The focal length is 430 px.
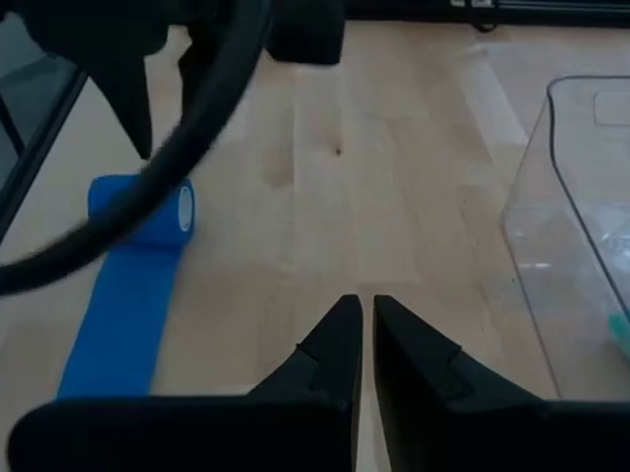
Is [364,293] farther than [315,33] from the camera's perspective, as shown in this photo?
Yes

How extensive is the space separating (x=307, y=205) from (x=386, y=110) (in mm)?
143

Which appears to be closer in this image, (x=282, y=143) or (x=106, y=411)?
(x=106, y=411)

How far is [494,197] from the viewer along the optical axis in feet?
1.112

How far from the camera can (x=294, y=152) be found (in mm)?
363

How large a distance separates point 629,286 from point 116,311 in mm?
341

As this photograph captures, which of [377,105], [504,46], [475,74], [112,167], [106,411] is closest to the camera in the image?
[106,411]

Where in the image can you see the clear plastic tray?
(570,236)

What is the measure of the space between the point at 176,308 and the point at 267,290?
0.057m

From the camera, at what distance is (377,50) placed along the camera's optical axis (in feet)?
1.546

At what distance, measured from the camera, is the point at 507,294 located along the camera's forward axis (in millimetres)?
284

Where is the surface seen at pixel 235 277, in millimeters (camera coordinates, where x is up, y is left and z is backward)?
(-27, 52, -285)

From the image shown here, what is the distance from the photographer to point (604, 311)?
0.277 meters

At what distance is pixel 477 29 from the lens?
510mm

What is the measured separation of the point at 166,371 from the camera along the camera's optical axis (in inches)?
9.63

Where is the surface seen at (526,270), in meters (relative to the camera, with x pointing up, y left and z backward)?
(-0.024, -0.148, -0.295)

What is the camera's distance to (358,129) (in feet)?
1.262

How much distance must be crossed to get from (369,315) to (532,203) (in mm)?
174
